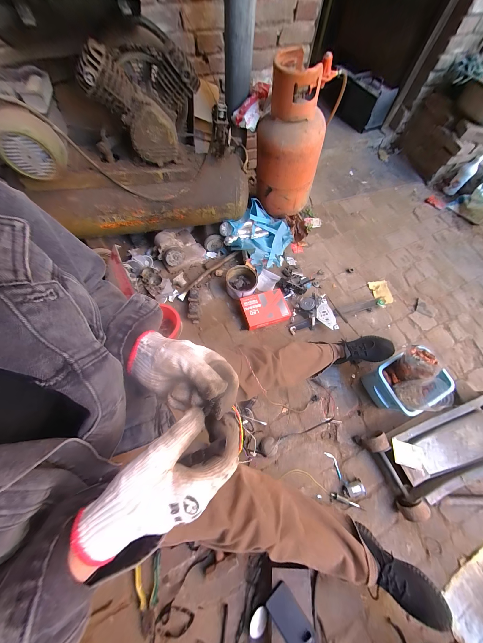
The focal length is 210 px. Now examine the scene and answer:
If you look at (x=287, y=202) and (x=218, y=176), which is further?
(x=287, y=202)

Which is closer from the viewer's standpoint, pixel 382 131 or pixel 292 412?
pixel 292 412

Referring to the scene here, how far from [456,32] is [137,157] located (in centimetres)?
202.0

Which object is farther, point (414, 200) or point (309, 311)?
point (414, 200)

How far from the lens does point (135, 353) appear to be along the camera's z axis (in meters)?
0.271

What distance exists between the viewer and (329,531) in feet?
1.954

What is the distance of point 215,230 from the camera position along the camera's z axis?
1.138 metres

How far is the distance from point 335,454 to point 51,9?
1526 mm

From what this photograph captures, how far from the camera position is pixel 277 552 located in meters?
0.515

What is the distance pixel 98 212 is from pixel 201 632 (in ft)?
4.646

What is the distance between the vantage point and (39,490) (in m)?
0.200

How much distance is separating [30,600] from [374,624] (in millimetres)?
975

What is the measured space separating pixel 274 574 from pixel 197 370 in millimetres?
809

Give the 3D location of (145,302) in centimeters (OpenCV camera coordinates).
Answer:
(-15.1, -3.1, 33.8)

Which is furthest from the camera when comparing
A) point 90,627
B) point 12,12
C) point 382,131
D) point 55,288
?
point 382,131

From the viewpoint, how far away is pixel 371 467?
791mm

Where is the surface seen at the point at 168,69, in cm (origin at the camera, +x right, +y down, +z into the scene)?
(-21.0, -72.5, 61.1)

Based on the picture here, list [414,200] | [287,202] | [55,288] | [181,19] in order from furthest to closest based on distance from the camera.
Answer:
[414,200]
[287,202]
[181,19]
[55,288]

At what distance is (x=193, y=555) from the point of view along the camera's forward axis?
2.246 ft

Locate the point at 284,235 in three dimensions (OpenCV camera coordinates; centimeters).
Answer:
(23.6, -47.0, 116.4)

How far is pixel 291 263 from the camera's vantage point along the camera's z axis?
1.169m

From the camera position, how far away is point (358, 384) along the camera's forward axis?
924mm

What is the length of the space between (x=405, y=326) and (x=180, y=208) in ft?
3.937
